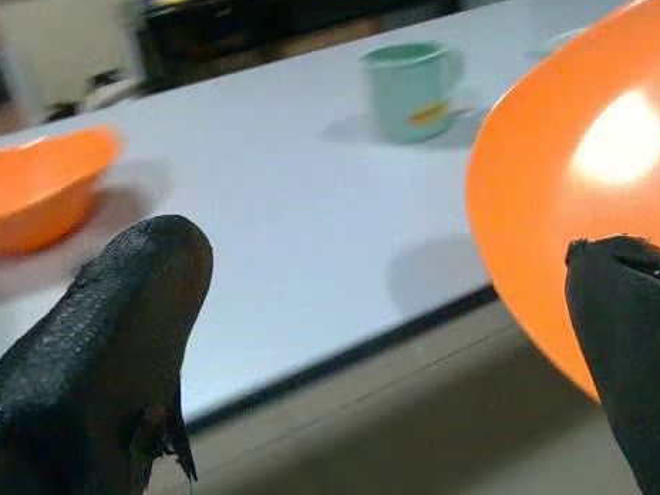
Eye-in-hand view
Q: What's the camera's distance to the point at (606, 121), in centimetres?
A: Approx. 26.8 cm
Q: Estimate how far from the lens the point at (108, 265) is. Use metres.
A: Approx. 0.078 m
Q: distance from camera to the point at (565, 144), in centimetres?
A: Approx. 27.5 cm
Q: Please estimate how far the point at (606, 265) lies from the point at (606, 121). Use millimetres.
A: Approx. 213 mm
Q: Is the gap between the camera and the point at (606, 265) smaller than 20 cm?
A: Yes
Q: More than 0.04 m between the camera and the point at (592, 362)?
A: Yes
